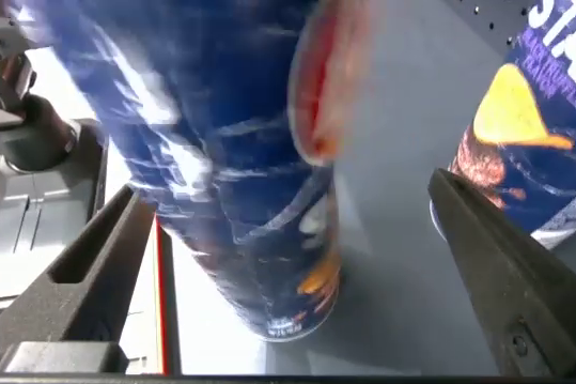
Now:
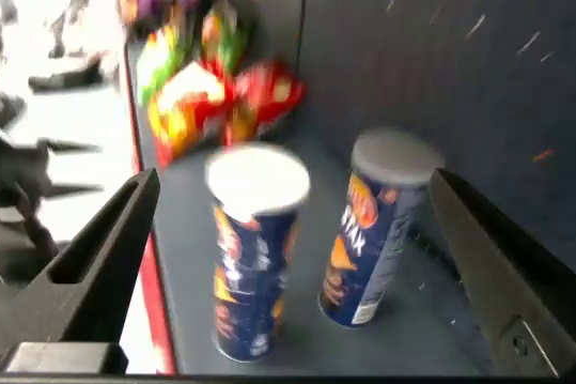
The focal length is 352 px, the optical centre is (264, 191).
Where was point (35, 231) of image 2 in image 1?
[20, 100]
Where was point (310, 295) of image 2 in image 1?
[415, 198]
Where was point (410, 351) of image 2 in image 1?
out of view
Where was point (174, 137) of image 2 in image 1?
out of view
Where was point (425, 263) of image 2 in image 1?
out of view
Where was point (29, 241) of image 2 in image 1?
[13, 113]
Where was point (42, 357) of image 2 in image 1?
on the gripper
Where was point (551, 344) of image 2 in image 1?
on the gripper
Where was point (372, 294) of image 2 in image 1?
out of view
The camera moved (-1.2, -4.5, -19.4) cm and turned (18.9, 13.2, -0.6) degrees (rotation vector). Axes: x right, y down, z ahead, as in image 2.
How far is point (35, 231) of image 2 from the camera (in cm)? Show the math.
Same point in image 1: (20, 100)
Lens distortion: small
Without the rotation = (20, 100) rotated by (-18.9, -13.2, 0.6) degrees = (-112, 208)
Disparity in x = -112 − 35 = -147 px
Pixels from centre = -112 − 264 = -376 px
Depth = (focal length × move right − pixels from centre × move ahead) ÷ disparity = (352 × (-1.2) − (-376) × (-19.4)) ÷ (-147) = (-422.4 − 7294.4) ÷ (-147) = -7716.8 ÷ (-147) = 52.5 cm
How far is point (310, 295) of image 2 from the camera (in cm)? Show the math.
Same point in image 1: (415, 198)
Lens distortion: small
Without the rotation = (415, 198) rotated by (-18.9, -13.2, 0.6) degrees = (331, 316)
Disparity in x = 331 − 310 = 21 px
Pixels from centre = 331 − 264 = 67 px
Depth = (focal length × move right − pixels from centre × move ahead) ÷ disparity = (352 × (-1.2) − 67 × (-19.4)) ÷ 21 = (-422.4 − (-1299.8)) ÷ 21 = 877.4 ÷ 21 = 41.8 cm
